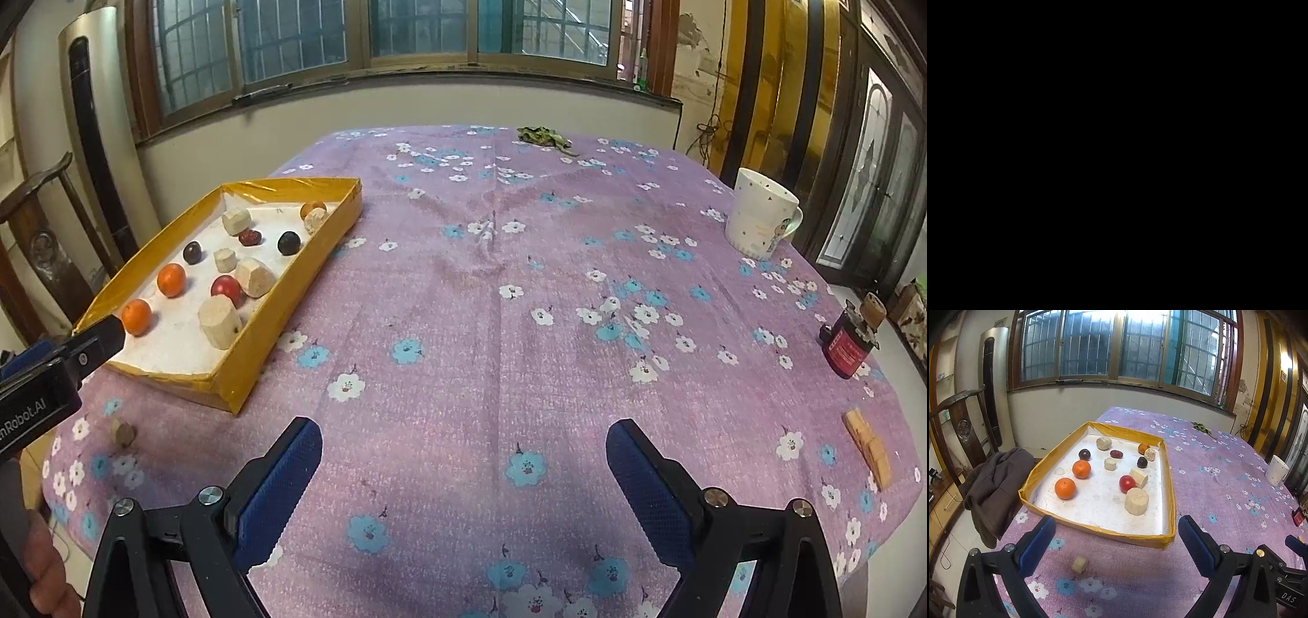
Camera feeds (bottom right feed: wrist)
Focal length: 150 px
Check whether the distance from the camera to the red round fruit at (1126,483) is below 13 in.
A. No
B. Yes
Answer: B.
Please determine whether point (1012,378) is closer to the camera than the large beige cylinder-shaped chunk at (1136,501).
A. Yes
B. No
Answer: B.
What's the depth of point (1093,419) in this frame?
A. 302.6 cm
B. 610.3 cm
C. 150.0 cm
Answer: C.
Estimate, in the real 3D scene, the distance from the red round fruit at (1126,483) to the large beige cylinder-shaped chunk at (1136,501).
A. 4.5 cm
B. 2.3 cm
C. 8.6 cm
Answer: A.
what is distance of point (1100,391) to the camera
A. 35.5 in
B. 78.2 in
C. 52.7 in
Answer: C.
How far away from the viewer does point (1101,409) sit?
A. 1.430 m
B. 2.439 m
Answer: A.
